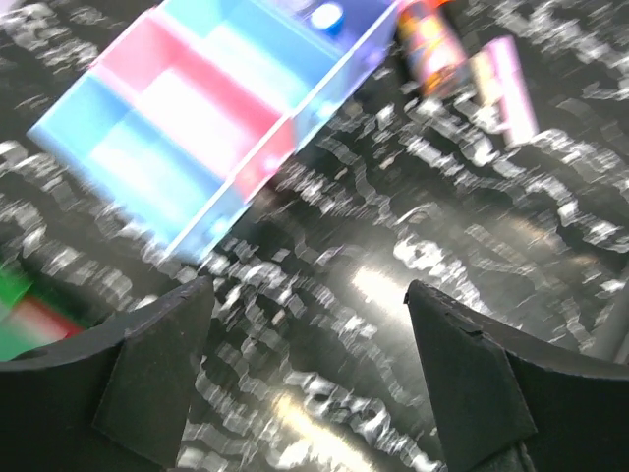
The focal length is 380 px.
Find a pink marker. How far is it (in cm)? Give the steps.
Location: (518, 115)
Endpoints: (498, 39), (524, 143)
Apparent size = √((524 − 498)² + (143 − 39)²) = 107 px
Real size ≈ 11.7 cm
Depth = focal length × real size / apparent size = 380 × 11.7 / 107 = 41.6 cm
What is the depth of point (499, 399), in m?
0.08
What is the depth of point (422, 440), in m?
0.34
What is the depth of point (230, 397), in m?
0.35
